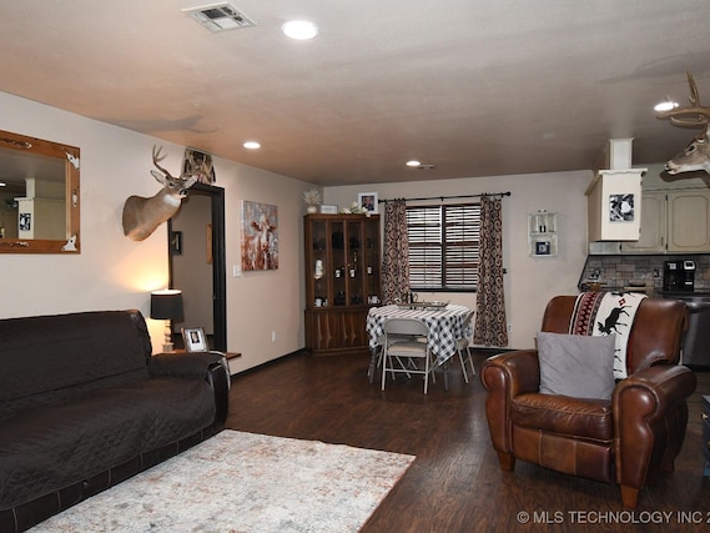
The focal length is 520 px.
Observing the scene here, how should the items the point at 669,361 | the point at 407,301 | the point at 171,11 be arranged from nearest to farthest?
the point at 171,11 < the point at 669,361 < the point at 407,301

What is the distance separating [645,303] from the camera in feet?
11.5

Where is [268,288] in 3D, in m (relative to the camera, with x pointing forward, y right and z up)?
(6.56, -1.09, -0.28)

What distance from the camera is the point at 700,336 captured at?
238 inches

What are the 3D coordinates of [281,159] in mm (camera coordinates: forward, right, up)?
(5750, -819, 1192)

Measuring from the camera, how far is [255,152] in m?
5.36

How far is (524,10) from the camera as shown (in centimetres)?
236

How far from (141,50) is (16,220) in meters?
1.60

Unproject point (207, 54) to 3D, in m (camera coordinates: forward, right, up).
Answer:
(2.79, -0.80, 1.15)

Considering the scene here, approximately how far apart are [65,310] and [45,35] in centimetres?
203

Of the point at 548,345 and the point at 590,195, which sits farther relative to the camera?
the point at 590,195

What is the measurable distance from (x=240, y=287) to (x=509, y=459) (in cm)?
366

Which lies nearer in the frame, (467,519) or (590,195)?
(467,519)

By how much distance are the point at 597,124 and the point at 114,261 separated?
13.6 feet

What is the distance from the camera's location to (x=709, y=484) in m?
3.03

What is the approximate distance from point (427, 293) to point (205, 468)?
15.8ft

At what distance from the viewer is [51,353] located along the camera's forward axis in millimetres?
3238

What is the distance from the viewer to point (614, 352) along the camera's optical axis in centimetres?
333

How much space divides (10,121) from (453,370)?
491cm

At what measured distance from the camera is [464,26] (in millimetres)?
2521

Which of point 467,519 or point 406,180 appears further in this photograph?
point 406,180

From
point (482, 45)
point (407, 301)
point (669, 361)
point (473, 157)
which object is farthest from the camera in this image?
point (407, 301)

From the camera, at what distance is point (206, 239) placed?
8.23 meters
